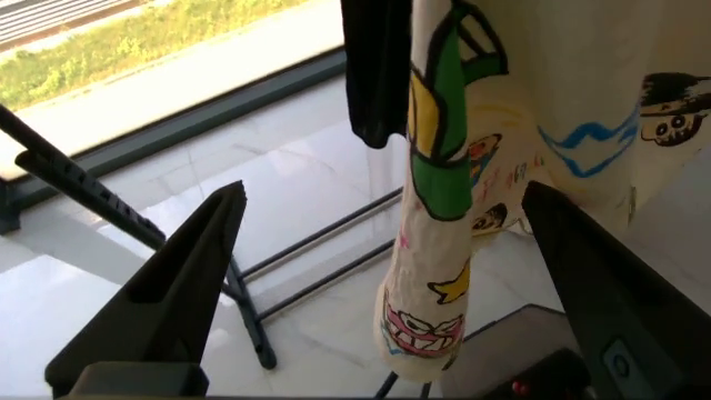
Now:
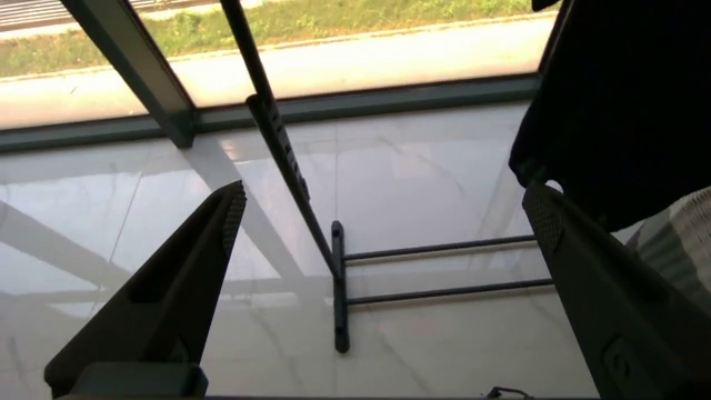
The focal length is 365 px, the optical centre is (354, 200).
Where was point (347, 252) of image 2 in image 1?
[241, 269]
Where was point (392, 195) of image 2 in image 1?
[268, 196]
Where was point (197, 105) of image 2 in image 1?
[6, 178]
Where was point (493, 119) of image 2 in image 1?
[339, 92]
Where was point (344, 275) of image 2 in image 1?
[247, 293]
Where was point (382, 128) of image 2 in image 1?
[236, 134]
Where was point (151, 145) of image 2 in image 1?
out of view
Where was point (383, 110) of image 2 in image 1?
[231, 116]
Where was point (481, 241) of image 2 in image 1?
[364, 209]
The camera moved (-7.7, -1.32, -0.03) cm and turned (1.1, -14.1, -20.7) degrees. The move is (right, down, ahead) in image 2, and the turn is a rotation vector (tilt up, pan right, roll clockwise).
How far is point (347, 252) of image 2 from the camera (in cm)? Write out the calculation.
Match in image 1: (241, 269)
Lens distortion: small
With the camera's turn undone = (241, 269) rotated by (-1.1, 14.1, 20.7) degrees = (315, 246)
Disparity in x = 315 - 347 = -32 px
Pixels from centre = 315 - 354 = -39 px
Depth = (focal length * move right - pixels from centre * move ahead) / disparity = (365 * (-7.7) - (-39) * (-0.03)) / (-32) = (-2810.5 - 1.17) / (-32) = -2811.67 / (-32) = 87.9 cm
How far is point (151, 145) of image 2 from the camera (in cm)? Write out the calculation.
Match in image 1: out of view, so can't triangulate
Depth by eye ~ 107.5 cm
